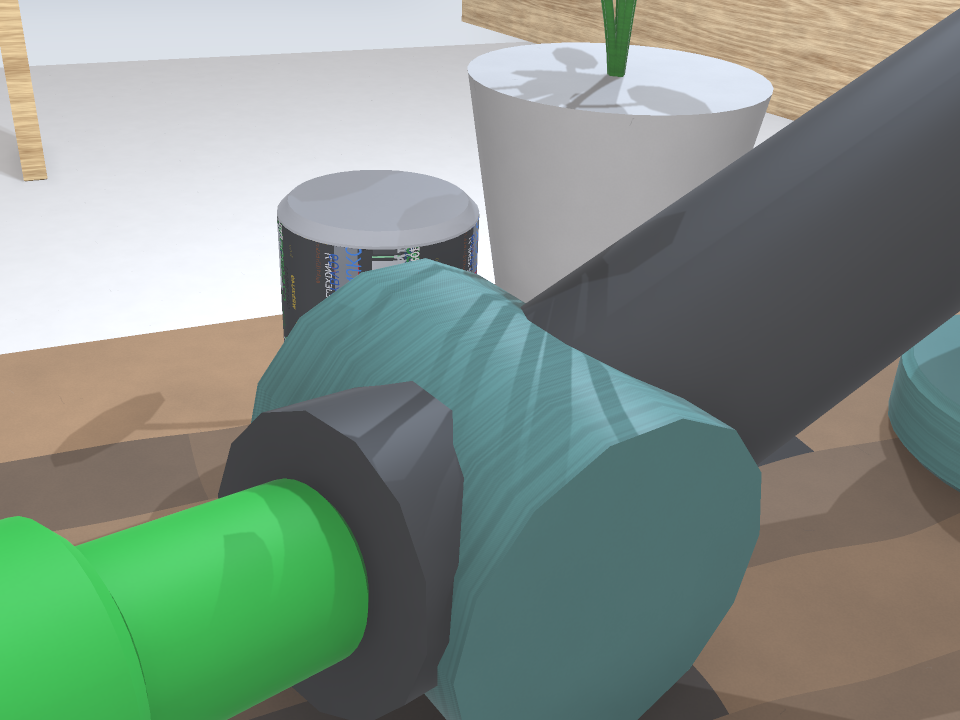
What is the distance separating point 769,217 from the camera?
30.1 centimetres

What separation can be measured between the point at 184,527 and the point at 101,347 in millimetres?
298

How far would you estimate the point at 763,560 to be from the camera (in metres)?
0.377

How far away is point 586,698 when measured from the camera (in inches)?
11.15

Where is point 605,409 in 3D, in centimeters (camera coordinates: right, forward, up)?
(3.1, 25.7, -1.2)

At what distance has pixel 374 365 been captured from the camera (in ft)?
0.953

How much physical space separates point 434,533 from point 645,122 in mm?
245

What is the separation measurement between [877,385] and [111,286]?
214.3cm

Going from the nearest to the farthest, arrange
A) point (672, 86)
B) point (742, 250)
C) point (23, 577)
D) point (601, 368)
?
point (23, 577), point (601, 368), point (742, 250), point (672, 86)

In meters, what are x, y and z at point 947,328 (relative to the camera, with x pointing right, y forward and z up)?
(0.215, 0.475, 0.014)

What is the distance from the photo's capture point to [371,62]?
4450mm

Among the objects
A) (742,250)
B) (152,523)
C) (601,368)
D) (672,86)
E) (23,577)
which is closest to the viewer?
(23,577)

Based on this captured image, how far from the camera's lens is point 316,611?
235 millimetres

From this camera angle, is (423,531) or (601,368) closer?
(423,531)

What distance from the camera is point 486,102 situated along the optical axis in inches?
18.15

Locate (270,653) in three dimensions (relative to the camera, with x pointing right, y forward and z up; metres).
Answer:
(-0.046, 0.226, -0.064)

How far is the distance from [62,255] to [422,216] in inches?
93.38

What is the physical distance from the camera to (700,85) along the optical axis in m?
0.474

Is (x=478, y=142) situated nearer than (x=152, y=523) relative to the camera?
No

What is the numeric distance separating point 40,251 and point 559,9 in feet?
9.743

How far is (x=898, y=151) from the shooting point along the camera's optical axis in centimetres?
30.7

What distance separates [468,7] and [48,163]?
9.118 ft
